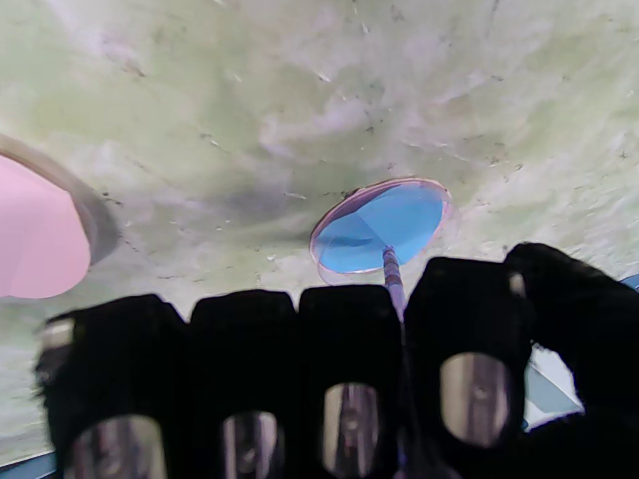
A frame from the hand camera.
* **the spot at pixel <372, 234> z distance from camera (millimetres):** 211
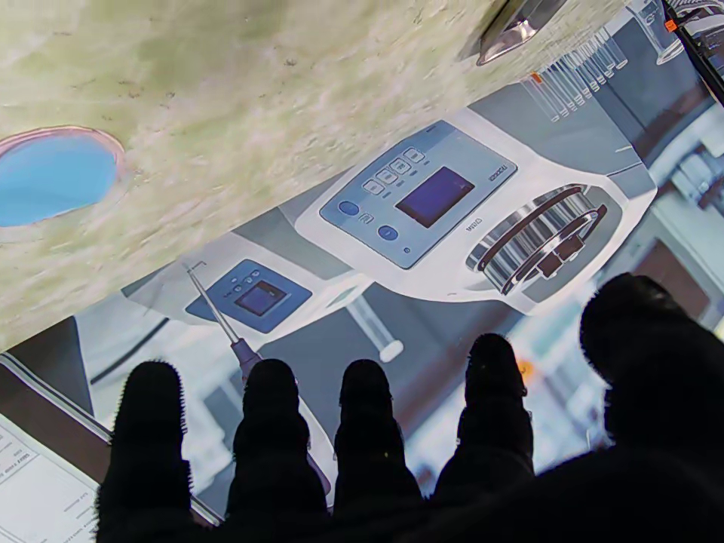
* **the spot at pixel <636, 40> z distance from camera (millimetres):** 991
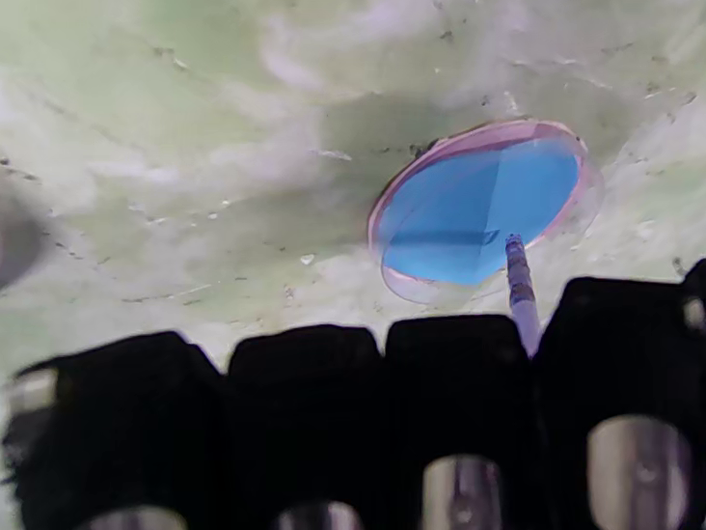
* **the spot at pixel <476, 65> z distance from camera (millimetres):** 138
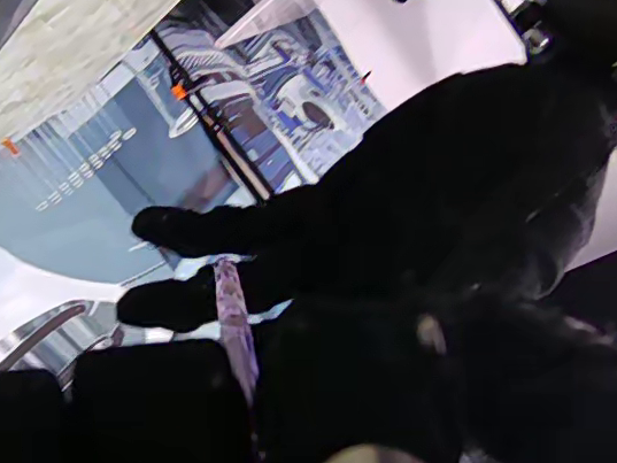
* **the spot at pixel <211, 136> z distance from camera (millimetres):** 1283
